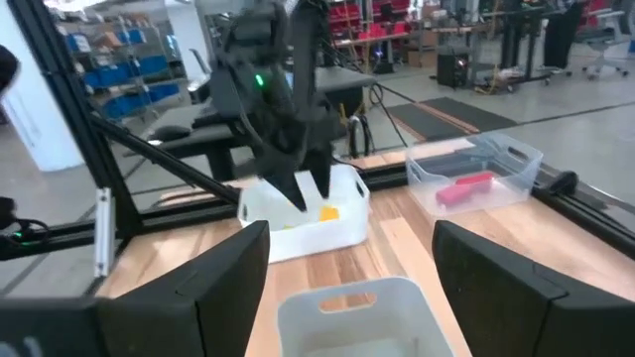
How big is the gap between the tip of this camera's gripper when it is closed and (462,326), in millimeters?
42

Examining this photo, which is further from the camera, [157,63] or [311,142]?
[157,63]

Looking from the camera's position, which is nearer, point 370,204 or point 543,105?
point 370,204

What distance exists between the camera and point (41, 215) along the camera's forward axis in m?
2.545

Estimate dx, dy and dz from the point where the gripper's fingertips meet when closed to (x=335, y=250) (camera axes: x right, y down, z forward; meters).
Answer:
(0.011, 0.089, 0.382)

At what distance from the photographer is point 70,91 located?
489mm

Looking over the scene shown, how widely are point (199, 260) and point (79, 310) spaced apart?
1.60 inches

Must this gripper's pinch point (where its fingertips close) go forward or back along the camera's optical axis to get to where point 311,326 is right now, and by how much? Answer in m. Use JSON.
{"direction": "forward", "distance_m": 0.214}

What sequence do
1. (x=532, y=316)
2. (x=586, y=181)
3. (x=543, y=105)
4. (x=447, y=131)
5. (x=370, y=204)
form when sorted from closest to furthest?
(x=532, y=316) → (x=370, y=204) → (x=586, y=181) → (x=447, y=131) → (x=543, y=105)

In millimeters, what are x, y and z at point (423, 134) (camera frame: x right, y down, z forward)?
(1008, -455, 3196)

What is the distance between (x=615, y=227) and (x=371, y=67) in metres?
5.210

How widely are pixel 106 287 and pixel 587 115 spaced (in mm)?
3966

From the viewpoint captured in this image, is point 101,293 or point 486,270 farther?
point 101,293

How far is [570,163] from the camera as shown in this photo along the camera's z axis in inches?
91.38

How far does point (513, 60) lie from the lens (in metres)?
4.282

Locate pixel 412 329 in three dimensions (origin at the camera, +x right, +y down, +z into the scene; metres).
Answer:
(0.090, 0.149, 0.319)

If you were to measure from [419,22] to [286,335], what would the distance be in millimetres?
5467

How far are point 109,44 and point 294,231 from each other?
487.7cm

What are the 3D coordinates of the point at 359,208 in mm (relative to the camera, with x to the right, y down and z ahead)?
(55, 41, 467)

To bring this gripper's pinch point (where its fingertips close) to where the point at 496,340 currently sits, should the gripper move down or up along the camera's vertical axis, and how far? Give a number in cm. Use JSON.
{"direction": "down", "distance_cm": 1.8}

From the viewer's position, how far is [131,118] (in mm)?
4205

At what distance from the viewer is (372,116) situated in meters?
3.887

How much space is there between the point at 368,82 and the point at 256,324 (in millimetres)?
856

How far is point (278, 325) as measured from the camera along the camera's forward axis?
0.949 feet

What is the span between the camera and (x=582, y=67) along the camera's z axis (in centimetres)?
446.3

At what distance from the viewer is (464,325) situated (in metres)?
0.086

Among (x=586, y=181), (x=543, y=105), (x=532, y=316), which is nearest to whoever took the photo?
(x=532, y=316)
